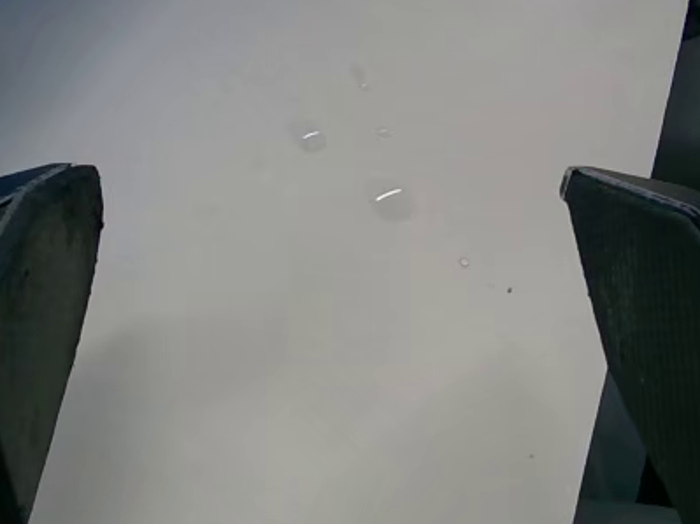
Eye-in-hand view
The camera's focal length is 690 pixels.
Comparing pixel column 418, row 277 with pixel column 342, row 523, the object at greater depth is pixel column 418, row 277.
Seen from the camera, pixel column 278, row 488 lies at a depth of twelve centimetres.
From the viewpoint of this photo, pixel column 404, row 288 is fifteen centimetres away.
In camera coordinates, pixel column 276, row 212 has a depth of fifteen centimetres.
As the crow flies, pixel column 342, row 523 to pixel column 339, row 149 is eight centimetres.
